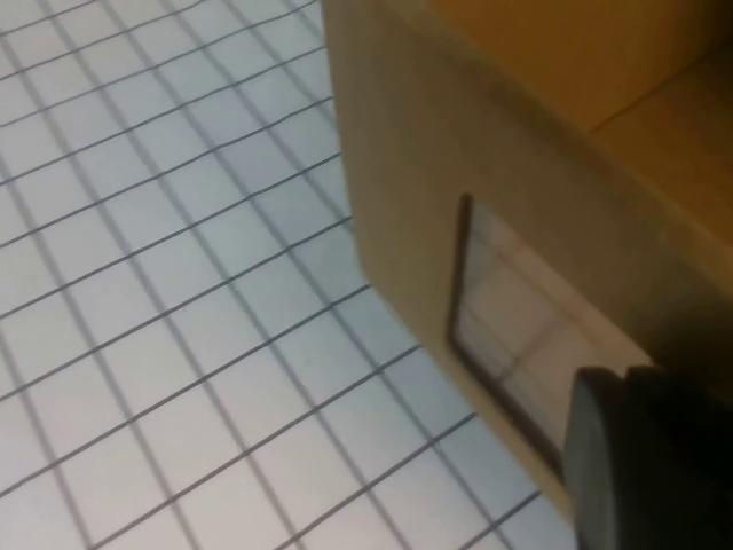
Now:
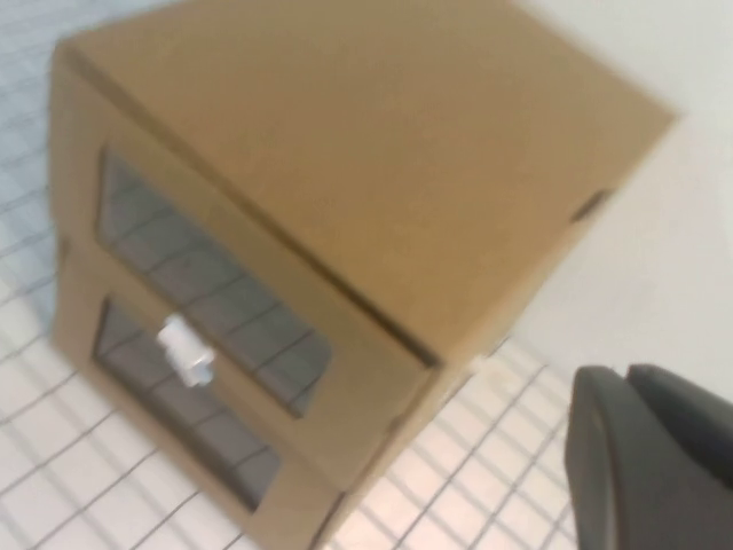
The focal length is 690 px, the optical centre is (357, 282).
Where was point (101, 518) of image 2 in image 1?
out of view
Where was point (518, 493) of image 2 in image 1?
out of view
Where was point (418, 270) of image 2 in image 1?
out of view
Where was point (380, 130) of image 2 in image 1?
out of view
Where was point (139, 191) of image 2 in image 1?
out of view
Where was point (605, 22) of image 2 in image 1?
out of view
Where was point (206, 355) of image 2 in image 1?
out of view
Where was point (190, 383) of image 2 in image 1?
out of view
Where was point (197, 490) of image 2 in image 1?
out of view
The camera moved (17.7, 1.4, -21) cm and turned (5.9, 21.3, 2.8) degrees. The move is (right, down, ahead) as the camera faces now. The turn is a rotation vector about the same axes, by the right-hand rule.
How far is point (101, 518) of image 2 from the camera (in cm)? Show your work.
In image 1: out of view, so can't triangulate
Estimated depth ≈ 52.0 cm
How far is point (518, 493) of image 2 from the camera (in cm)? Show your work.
In image 1: out of view, so can't triangulate
Estimated depth ≈ 63.5 cm
